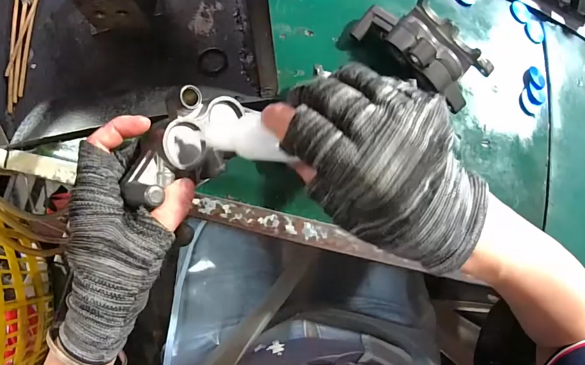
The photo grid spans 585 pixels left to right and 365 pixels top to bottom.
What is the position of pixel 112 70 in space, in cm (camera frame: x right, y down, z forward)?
(-14.9, -9.9, 30.2)

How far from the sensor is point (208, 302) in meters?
0.44

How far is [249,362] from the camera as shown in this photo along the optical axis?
0.34m

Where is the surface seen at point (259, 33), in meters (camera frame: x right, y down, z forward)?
(-0.019, -0.105, 0.265)

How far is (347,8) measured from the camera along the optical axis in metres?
0.34

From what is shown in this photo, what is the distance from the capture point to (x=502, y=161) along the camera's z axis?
32.9 centimetres

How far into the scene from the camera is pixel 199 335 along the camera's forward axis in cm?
41.5

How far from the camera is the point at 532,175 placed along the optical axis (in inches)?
12.90

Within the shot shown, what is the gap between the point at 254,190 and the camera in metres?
0.31

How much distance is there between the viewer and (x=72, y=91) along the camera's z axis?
0.977 feet

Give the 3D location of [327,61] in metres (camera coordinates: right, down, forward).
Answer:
(0.034, -0.103, 0.330)

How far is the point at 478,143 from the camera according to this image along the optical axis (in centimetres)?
32.8
